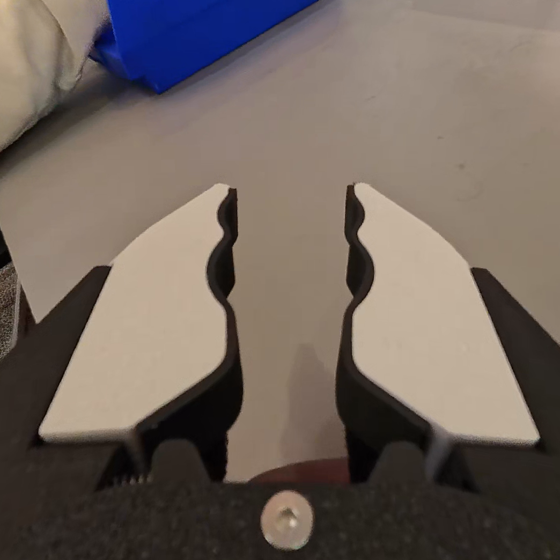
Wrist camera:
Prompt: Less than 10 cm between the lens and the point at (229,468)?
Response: no

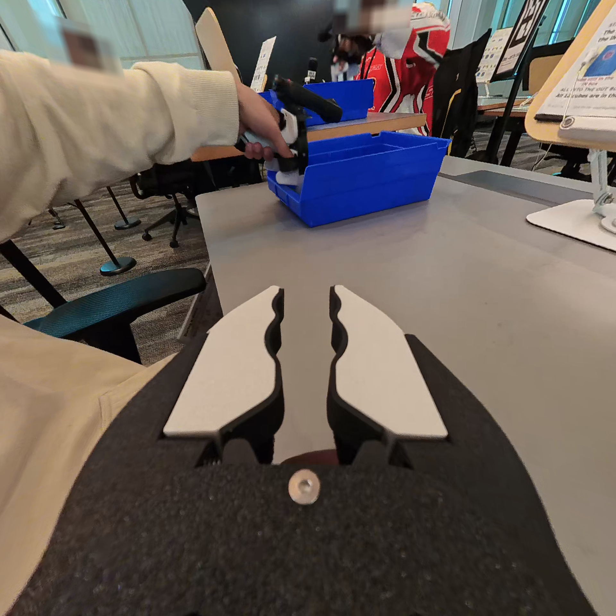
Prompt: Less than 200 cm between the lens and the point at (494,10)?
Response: no

